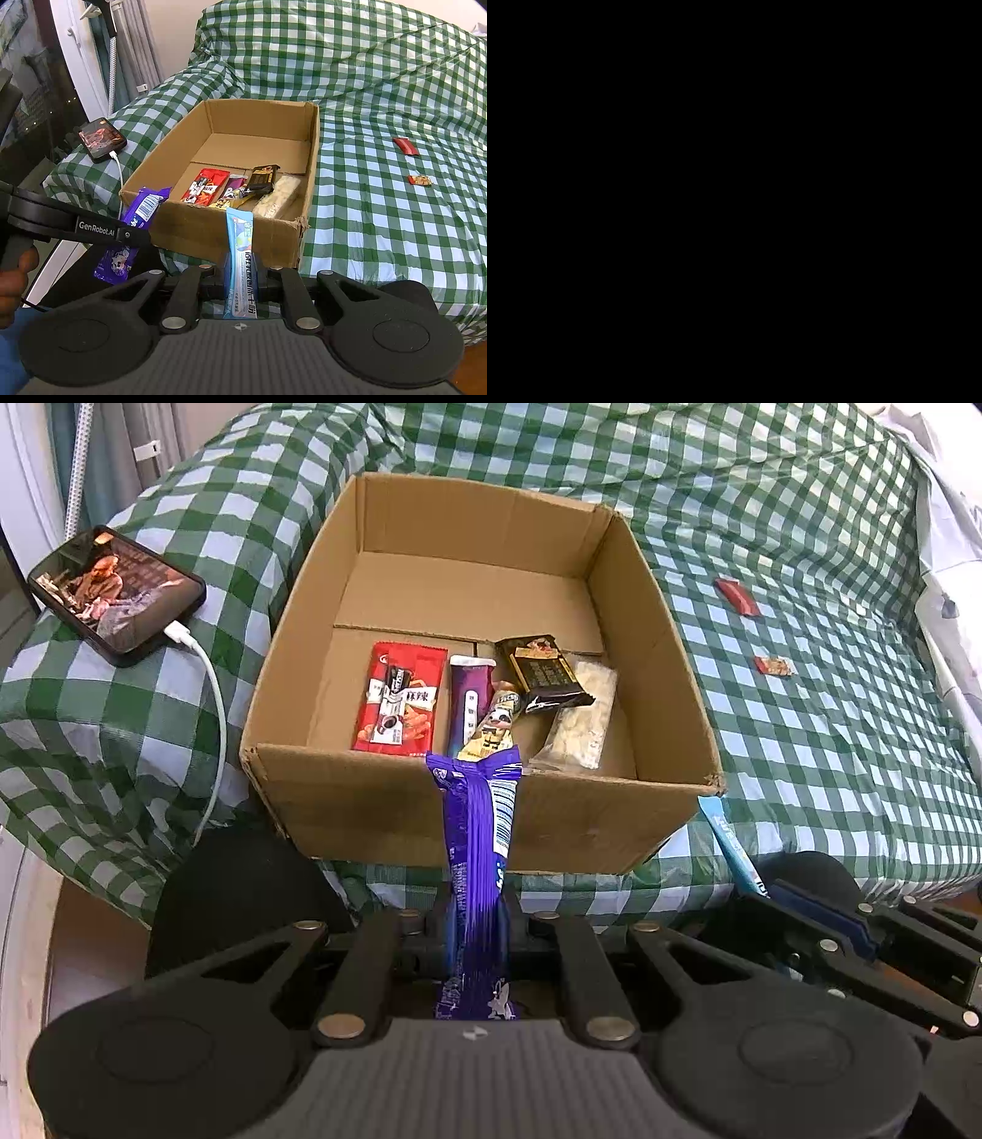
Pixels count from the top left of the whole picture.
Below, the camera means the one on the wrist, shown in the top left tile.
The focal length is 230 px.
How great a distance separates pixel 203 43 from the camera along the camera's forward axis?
27.89 inches

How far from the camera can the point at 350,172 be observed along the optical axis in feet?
1.548

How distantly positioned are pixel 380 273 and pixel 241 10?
85.6 centimetres

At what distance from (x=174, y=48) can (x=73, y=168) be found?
35.57 inches

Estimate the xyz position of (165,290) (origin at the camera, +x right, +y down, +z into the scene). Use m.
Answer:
(-0.030, 0.034, 0.081)

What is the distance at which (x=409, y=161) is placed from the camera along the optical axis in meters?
0.468

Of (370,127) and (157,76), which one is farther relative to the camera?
(157,76)

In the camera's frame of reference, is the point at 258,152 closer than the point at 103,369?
No

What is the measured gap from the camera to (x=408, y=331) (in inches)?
1.69

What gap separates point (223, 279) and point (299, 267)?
0.269 meters

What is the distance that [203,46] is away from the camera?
723mm

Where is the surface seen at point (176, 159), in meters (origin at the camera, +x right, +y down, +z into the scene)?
(-0.133, -0.093, 0.457)

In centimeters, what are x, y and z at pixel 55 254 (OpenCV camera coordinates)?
(-92.1, 25.3, 83.7)

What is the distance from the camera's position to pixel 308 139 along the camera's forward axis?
0.514 metres

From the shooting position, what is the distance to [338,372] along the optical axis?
0.121ft

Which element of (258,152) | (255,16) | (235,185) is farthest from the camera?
(255,16)

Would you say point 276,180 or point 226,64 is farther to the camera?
point 226,64

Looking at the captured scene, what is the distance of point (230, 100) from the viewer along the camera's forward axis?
0.507m

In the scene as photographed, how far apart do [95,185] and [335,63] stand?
0.738 meters

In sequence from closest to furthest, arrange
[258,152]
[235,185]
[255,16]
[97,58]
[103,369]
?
[103,369]
[235,185]
[258,152]
[255,16]
[97,58]

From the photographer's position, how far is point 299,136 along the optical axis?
516 mm

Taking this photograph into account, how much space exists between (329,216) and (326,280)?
33.9cm

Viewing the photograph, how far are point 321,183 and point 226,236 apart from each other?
262mm
